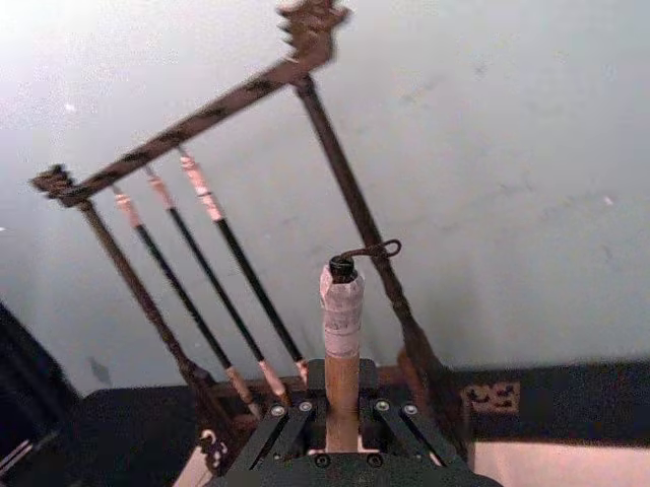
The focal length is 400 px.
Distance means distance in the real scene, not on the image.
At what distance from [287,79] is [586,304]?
1.039 ft

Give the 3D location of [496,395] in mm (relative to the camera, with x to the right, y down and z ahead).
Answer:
(166, 145, 380)

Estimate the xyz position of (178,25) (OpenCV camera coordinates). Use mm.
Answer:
(-136, -206, 373)

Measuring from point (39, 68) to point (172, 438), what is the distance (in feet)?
1.675

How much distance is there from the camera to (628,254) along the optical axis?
31.8 cm

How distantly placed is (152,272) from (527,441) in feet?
1.664

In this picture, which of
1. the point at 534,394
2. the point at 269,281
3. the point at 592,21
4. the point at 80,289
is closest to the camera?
the point at 592,21

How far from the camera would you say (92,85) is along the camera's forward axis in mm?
452

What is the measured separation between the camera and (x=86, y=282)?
0.671 metres

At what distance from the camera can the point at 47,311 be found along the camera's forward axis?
783mm

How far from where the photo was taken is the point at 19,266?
0.736 m

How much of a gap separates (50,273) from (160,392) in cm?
28.9

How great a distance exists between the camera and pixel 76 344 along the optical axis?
2.624 ft

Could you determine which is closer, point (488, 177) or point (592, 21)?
point (592, 21)

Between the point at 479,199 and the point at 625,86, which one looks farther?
the point at 479,199

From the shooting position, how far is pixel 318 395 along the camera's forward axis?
14.5 cm

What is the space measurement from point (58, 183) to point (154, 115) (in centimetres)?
12.9

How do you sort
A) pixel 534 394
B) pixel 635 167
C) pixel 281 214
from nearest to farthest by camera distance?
pixel 635 167
pixel 534 394
pixel 281 214

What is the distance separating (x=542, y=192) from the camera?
320 millimetres

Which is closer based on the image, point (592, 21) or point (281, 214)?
point (592, 21)

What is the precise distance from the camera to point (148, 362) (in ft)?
2.357

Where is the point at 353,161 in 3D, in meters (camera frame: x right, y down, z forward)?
(0.029, -0.076, 0.372)

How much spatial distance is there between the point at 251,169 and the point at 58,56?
0.867ft
